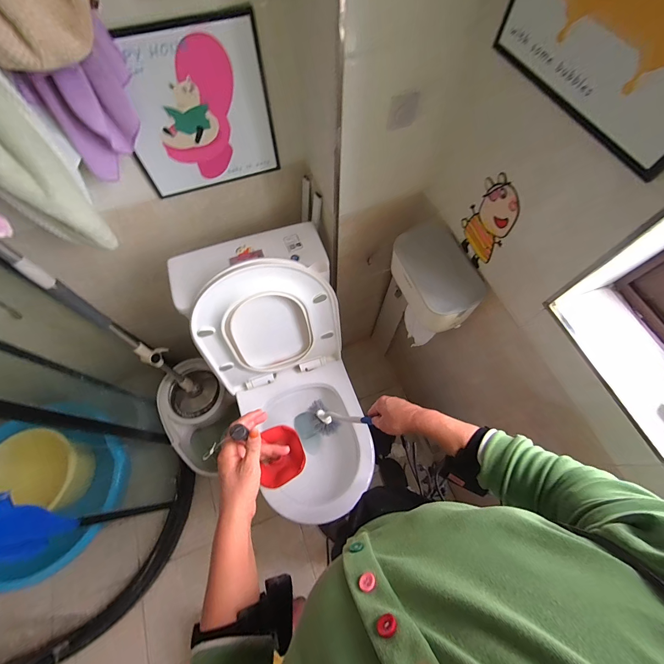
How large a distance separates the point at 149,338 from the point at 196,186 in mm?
684

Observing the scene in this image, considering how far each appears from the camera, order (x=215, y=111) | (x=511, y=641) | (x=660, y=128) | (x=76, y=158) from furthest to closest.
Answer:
(x=215, y=111) > (x=76, y=158) > (x=660, y=128) > (x=511, y=641)

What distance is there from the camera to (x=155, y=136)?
2.029 feet

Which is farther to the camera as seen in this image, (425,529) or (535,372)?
(535,372)

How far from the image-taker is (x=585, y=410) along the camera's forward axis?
0.511m

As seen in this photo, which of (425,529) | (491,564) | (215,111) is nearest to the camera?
(491,564)

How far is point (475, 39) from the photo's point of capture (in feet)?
1.516

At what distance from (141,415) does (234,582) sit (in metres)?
1.011

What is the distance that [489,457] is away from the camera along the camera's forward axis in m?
0.407

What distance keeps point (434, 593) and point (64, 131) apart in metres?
0.807

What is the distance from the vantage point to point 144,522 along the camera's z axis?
4.160 ft

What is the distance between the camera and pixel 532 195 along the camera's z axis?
48.0 centimetres

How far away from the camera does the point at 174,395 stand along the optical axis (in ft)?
3.921

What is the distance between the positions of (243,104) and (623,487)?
84.2 cm

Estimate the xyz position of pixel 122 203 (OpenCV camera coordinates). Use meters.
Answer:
(-0.485, -0.299, 0.709)

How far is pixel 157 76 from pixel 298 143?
30.6 cm

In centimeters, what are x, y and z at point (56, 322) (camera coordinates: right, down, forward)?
(-88.8, -2.9, 98.6)

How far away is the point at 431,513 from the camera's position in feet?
0.918

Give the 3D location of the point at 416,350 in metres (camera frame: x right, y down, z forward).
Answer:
(0.321, 0.072, 1.153)

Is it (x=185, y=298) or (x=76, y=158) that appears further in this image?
(x=185, y=298)

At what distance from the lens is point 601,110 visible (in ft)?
1.144

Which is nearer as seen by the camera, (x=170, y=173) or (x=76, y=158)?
(x=76, y=158)

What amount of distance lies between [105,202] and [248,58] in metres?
0.419
